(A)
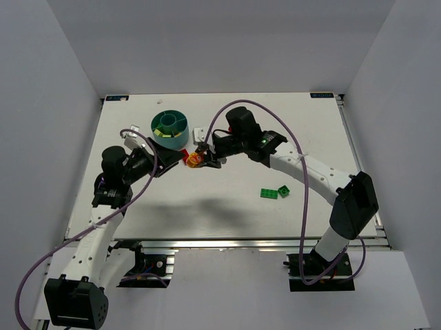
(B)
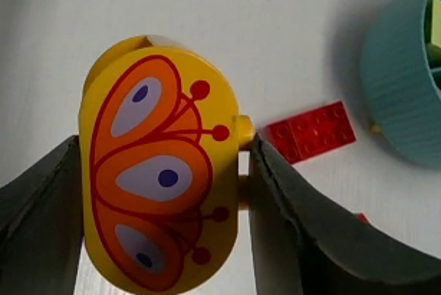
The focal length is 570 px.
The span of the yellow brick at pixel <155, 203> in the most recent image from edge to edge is 0.038 m.
